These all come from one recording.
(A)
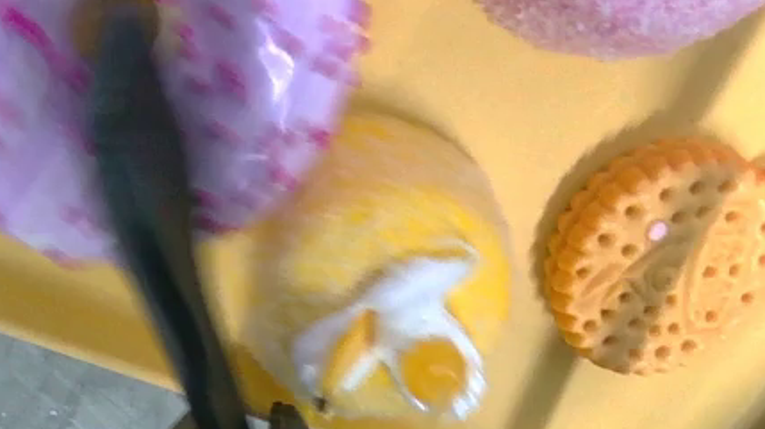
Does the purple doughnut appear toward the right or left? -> left
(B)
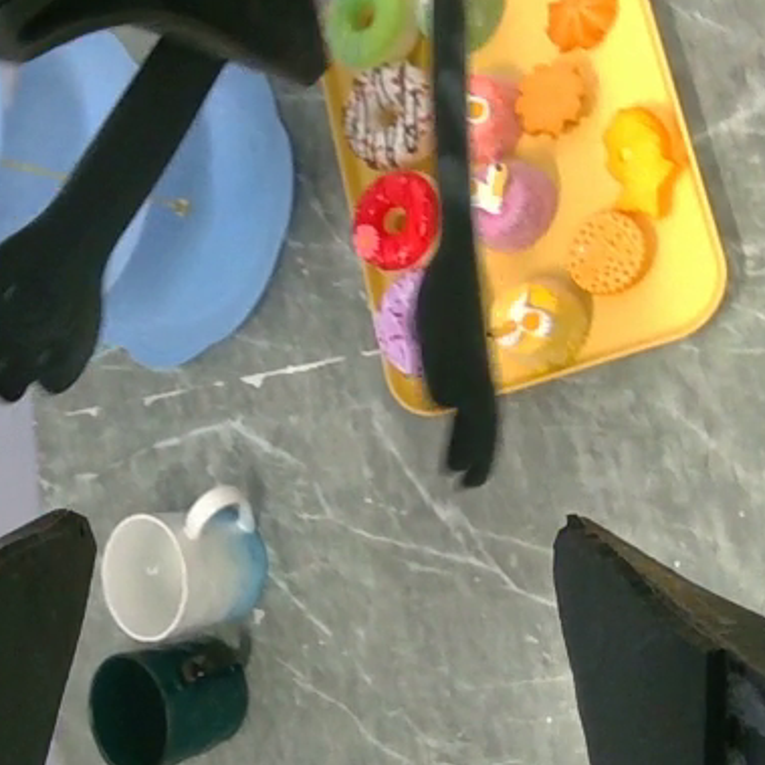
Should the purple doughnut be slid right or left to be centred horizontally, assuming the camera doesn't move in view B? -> left
